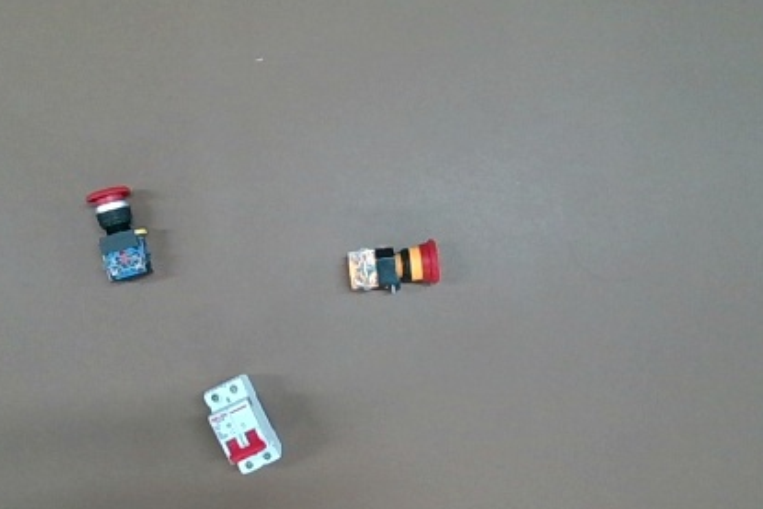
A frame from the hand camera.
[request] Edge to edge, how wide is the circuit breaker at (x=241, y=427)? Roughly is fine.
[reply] 5 cm
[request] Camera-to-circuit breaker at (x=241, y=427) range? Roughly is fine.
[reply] 58 cm
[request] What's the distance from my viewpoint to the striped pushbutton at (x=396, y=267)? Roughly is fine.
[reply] 61 cm
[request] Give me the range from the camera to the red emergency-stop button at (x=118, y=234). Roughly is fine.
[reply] 60 cm
